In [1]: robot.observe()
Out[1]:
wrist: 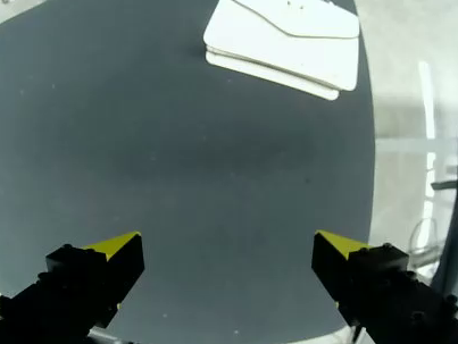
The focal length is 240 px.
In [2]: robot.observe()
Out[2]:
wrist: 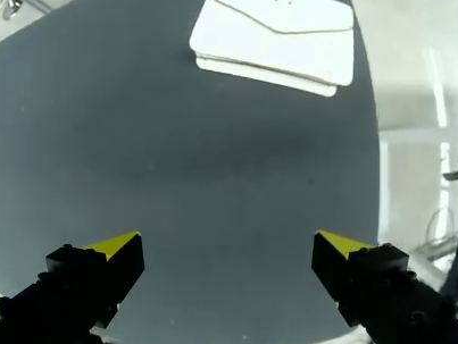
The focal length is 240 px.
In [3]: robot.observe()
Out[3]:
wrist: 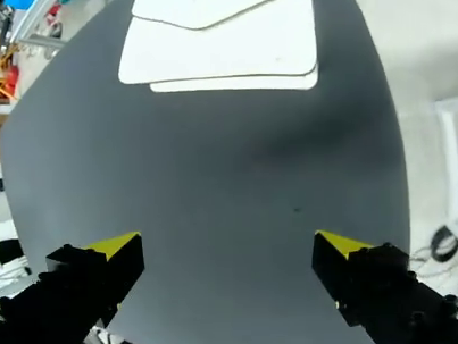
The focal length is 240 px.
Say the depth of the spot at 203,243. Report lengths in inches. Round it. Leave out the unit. 12
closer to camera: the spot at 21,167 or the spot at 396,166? spot at 396,166
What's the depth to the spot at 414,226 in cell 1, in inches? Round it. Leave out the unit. 43
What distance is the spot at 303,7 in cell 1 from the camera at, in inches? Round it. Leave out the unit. 10
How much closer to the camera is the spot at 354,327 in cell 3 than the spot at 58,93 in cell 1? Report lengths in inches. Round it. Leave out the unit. 3
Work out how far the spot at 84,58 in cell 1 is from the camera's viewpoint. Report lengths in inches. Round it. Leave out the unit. 12
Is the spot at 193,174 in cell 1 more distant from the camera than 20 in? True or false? False
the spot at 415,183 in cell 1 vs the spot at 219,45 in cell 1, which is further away spot at 415,183 in cell 1
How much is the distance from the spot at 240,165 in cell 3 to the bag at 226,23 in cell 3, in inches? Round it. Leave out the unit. 6
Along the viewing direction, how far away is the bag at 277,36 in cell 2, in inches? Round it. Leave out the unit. 10
